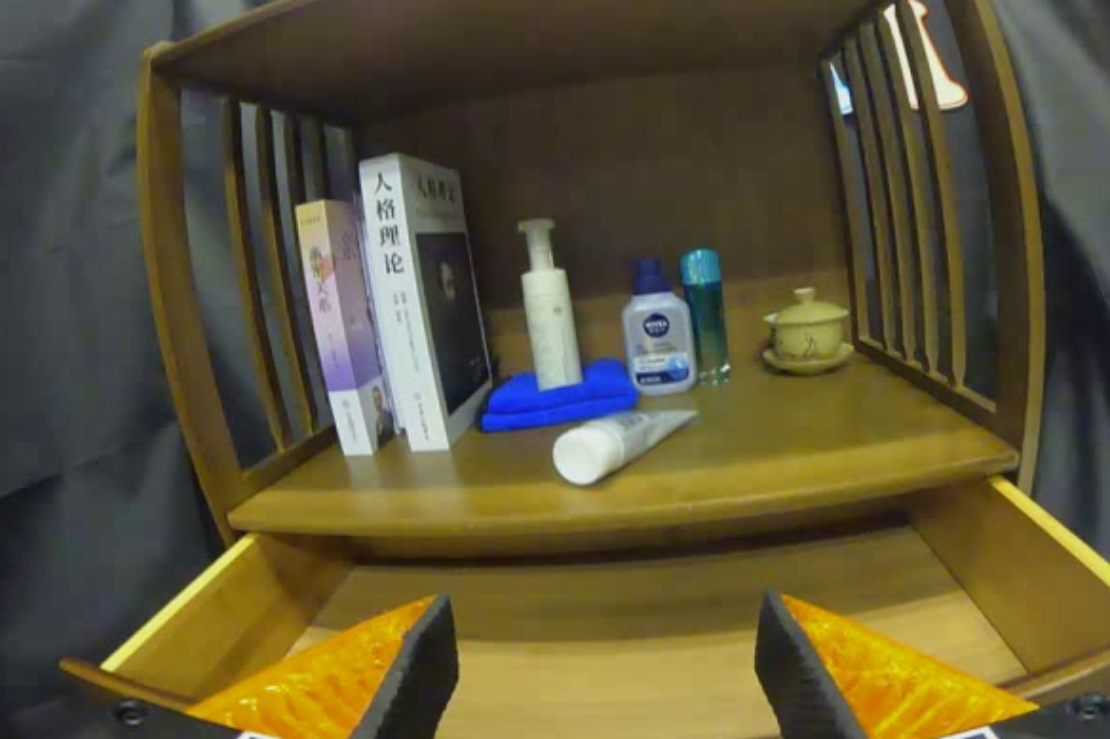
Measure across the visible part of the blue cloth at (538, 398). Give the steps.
Physical size ≈ 12.8 cm
Edges: (484, 407), (631, 383)
Size in the image = √((631 − 484)² + (407 − 383)²) = 149 px
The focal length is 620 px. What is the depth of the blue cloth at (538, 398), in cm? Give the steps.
Depth = focal length × physical size / size in the image = 620 × 12.8 / 149 = 53.3 cm
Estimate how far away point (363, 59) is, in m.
0.431
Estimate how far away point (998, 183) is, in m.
0.304
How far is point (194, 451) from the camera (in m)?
0.358
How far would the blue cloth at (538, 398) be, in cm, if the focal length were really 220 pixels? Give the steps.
Depth = focal length × physical size / size in the image = 220 × 12.8 / 149 = 18.9 cm
